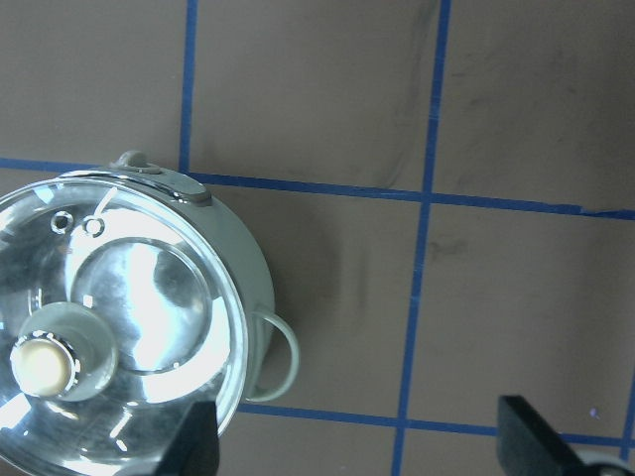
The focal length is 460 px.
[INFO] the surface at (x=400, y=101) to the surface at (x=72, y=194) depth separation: 107 millimeters
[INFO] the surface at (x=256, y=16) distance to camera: 436 millimeters
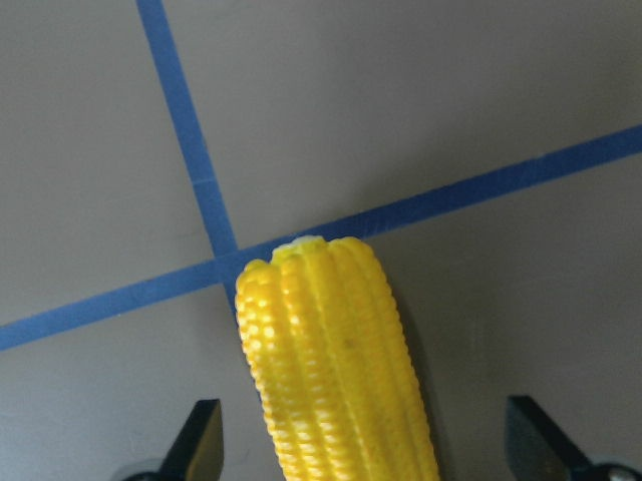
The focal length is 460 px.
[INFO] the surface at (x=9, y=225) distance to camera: 183 millimeters
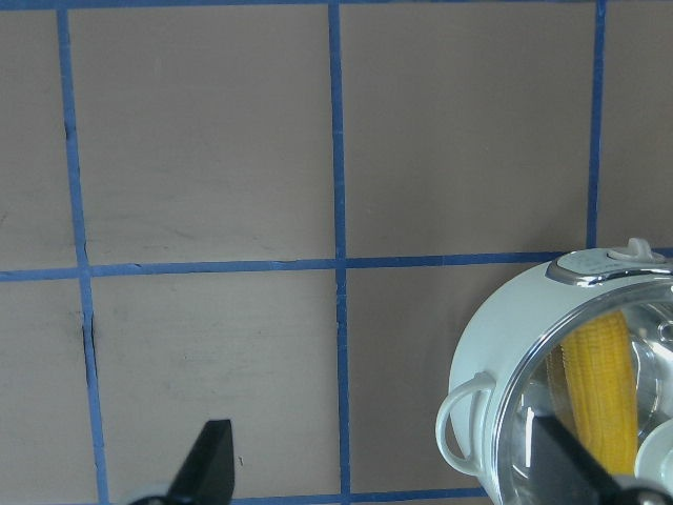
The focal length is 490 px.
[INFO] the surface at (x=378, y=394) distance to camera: 476 millimeters
